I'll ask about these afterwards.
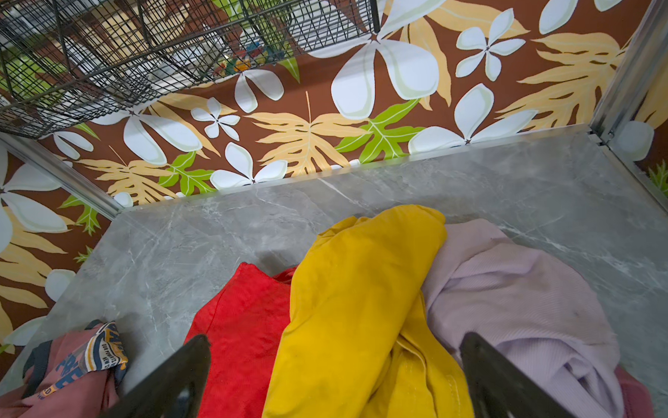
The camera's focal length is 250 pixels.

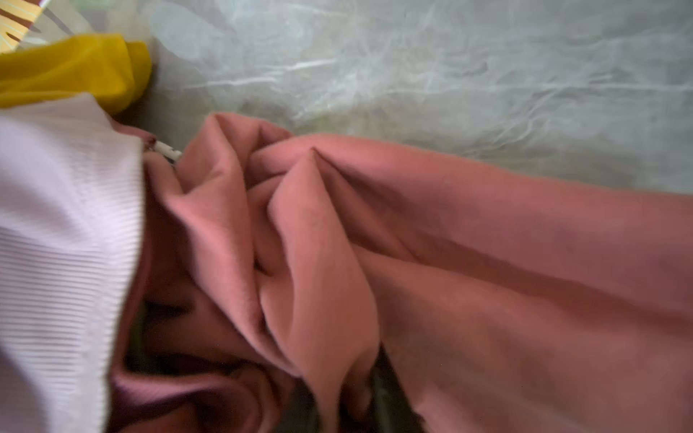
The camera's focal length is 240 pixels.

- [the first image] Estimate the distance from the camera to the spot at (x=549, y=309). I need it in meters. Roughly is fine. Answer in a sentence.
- It's 0.20 metres away.
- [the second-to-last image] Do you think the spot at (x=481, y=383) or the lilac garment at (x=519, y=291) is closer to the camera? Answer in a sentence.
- The spot at (x=481, y=383) is the nearer one.
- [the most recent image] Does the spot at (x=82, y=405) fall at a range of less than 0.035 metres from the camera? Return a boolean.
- False
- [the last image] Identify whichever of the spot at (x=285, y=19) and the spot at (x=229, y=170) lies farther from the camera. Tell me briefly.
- The spot at (x=285, y=19), by depth.
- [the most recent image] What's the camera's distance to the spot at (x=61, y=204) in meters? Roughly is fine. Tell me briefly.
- Looks like 0.08 metres.
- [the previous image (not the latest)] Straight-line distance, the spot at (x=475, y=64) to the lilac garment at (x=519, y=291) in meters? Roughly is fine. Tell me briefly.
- ~0.35 metres
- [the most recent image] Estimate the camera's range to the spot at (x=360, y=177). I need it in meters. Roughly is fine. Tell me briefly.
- Around 0.09 metres.
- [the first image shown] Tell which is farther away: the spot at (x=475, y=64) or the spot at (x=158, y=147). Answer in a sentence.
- The spot at (x=158, y=147) is further.
